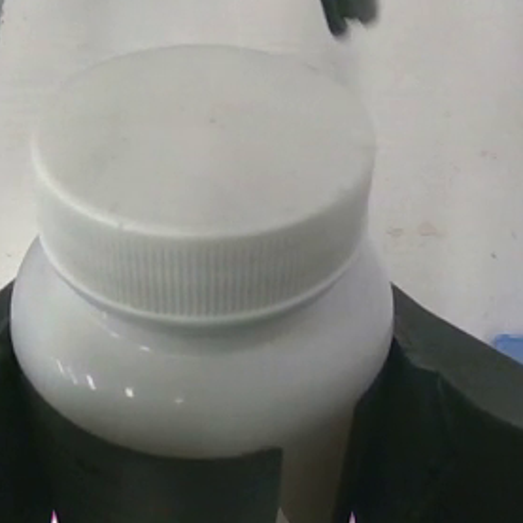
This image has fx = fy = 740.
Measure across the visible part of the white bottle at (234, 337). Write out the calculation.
True size: about 4.7 cm
Opposite edges: (14, 337), (389, 337)
Apparent size = 389 - 14 = 375 px
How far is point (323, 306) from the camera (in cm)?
8.4
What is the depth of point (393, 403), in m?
0.090
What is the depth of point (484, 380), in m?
0.079
